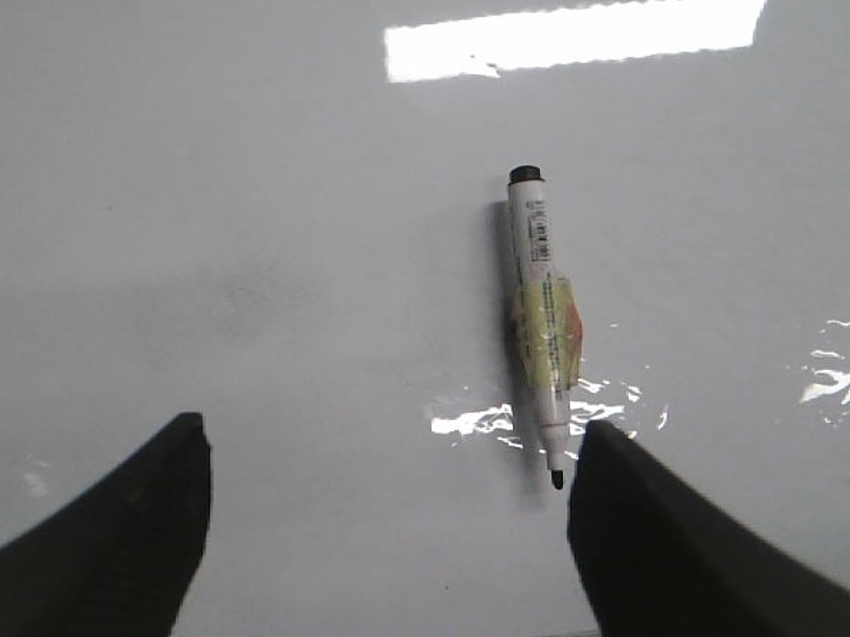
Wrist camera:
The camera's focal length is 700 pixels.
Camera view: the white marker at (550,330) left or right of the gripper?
Right.
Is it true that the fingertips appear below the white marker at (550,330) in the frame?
Yes.
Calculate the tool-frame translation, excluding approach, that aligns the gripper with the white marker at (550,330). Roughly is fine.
6cm to the right, then 5cm down.
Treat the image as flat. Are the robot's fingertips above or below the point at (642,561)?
Above.
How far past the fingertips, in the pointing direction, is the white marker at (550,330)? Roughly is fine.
16cm.
